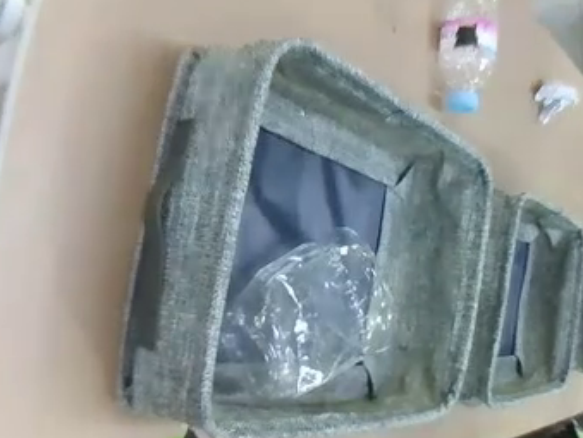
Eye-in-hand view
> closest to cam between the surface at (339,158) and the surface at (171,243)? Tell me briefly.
The surface at (171,243) sits closer.
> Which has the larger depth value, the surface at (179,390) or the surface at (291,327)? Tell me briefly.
The surface at (291,327) is more distant.
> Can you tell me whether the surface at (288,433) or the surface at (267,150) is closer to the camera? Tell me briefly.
The surface at (288,433) is in front.
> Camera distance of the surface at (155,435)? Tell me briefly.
Estimated at 37.8 cm.
